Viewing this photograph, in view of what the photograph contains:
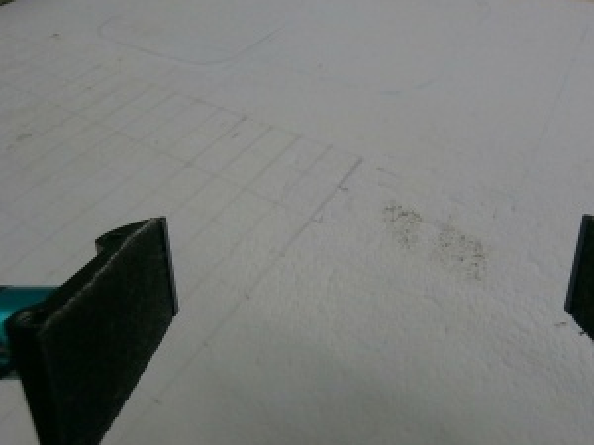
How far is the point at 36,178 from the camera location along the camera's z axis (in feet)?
0.77

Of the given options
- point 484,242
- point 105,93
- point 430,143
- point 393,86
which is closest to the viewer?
point 484,242

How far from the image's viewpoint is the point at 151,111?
26.9cm

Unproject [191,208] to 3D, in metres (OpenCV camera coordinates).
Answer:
(-0.050, -0.007, 0.208)

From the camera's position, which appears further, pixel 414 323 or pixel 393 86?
pixel 393 86

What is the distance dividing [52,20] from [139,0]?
0.07m

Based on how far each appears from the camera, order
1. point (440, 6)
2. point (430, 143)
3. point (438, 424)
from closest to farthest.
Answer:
point (438, 424)
point (430, 143)
point (440, 6)

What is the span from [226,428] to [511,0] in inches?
14.68

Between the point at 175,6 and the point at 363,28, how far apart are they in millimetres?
172

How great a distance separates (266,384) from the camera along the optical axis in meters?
0.15

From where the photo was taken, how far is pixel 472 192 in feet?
0.65

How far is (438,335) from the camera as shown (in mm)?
152

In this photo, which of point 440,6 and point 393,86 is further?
point 440,6

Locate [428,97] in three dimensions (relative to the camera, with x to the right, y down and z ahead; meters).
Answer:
(0.079, -0.075, 0.253)

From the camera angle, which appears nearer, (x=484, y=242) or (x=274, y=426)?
(x=274, y=426)

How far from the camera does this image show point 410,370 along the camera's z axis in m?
0.14

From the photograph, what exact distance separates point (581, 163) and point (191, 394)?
0.20m

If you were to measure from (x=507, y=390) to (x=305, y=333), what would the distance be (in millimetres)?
71

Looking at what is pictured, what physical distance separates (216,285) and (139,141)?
11.6 centimetres

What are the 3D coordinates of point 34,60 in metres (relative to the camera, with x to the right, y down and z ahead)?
(-0.195, -0.121, 0.330)

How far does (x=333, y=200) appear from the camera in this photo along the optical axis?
0.20 metres

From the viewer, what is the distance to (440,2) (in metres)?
0.34

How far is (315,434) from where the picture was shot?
0.14 m
